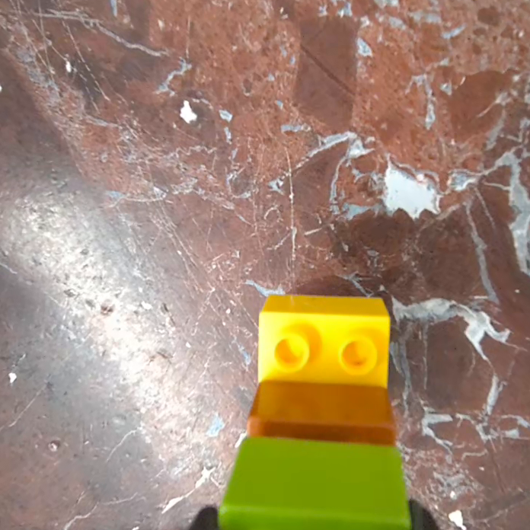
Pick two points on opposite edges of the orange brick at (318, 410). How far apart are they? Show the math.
Physical span ≈ 3.2 cm
Edges: (252, 406), (392, 416)
Span in the image = √((392 - 252)² + (416 - 406)²) = 140 px
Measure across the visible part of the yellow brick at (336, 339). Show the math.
Physical span ≈ 3.1 cm
Edges: (260, 337), (388, 342)
Span in the image = √((388 - 260)² + (342 - 337)²) = 128 px
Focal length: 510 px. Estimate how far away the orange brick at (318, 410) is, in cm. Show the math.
Depth = focal length × physical span / span in the image = 510 × 3.2 / 140 = 11.7 cm
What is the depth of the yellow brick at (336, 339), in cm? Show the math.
Depth = focal length × physical span / span in the image = 510 × 3.1 / 128 = 12.4 cm
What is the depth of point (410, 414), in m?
0.189
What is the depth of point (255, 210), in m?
0.177
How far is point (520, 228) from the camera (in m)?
0.175
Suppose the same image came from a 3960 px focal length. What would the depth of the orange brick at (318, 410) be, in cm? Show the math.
Depth = focal length × physical span / span in the image = 3960 × 3.2 / 140 = 90.5 cm
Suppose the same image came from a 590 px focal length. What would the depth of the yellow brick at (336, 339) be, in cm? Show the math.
Depth = focal length × physical span / span in the image = 590 × 3.1 / 128 = 14.3 cm
